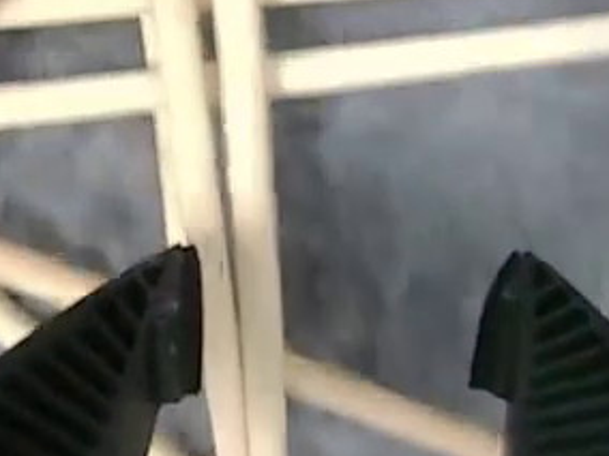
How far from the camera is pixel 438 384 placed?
6.23 inches

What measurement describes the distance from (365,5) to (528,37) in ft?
0.075

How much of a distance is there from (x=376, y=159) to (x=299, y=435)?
1.94 inches

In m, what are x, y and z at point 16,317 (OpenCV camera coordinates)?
(-0.042, 0.013, 0.143)

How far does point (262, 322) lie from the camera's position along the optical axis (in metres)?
0.142

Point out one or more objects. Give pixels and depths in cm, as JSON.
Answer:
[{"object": "wooden chopsticks", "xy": [217, 39], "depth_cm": 12.6}]

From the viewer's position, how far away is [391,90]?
5.34 inches

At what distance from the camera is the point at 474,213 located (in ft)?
0.476

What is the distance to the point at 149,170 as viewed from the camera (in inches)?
5.40

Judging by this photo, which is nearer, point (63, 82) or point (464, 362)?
point (63, 82)

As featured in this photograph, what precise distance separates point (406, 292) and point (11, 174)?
61mm

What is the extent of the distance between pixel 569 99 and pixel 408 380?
5.1cm

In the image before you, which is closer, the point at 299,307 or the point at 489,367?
the point at 489,367

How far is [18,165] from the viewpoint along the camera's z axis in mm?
135

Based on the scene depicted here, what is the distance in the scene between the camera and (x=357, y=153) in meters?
0.139

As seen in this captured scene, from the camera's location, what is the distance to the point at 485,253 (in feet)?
0.487

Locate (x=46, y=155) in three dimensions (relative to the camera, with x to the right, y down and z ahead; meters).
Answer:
(-0.036, -0.010, 0.135)
